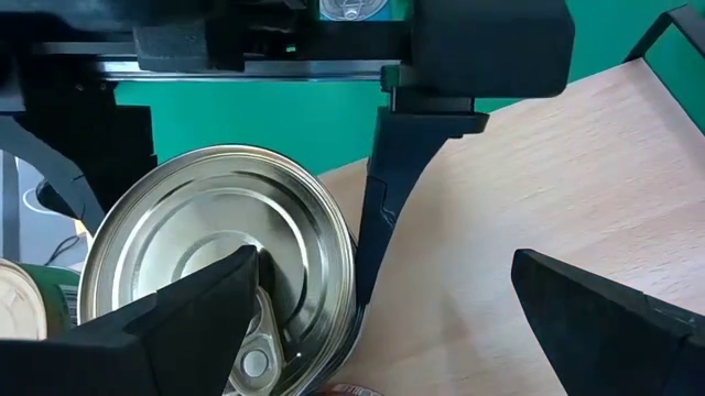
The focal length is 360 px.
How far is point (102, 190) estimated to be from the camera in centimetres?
11.9

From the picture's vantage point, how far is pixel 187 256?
116mm

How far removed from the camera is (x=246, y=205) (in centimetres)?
11.8

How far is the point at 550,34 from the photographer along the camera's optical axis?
3.09 inches

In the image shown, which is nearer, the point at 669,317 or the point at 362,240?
the point at 669,317

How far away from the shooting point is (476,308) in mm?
184

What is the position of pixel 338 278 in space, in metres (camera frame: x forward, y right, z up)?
(0.111, -0.005, -0.024)

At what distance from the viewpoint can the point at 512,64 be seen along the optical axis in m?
0.082

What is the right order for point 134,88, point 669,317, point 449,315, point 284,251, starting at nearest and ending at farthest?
1. point 669,317
2. point 284,251
3. point 449,315
4. point 134,88

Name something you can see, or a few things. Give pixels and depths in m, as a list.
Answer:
- silver-topped tin [187, 226]: 0.117 m

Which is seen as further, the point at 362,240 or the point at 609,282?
the point at 362,240

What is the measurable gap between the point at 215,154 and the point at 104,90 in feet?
0.152

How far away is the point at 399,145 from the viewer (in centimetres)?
10.4

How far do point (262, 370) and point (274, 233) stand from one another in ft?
0.132

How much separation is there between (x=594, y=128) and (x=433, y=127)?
0.496 feet

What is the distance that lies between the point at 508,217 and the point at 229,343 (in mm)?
158

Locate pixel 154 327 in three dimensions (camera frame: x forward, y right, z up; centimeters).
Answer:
(6.1, -3.5, -2.2)

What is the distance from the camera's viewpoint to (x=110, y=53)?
111mm
